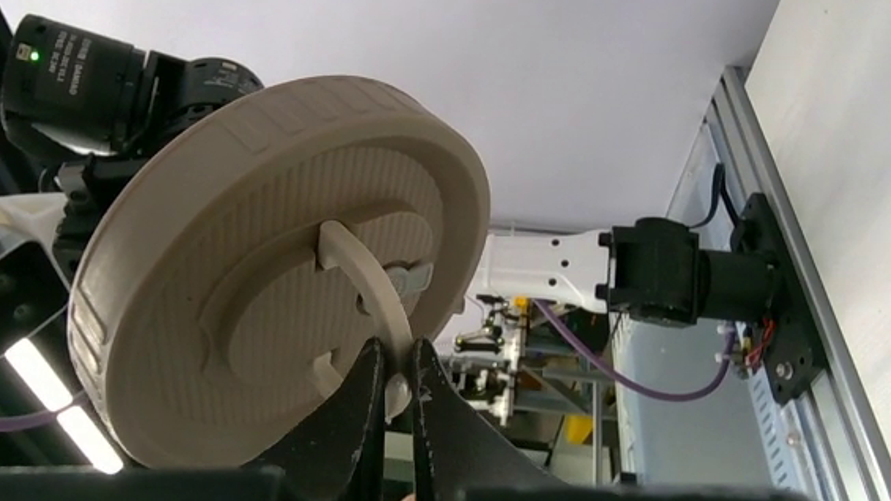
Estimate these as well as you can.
* **lateral move to align with the beige lid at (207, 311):** 0.044 metres to the left.
* **the beige lid camera depth:** 0.140 metres.
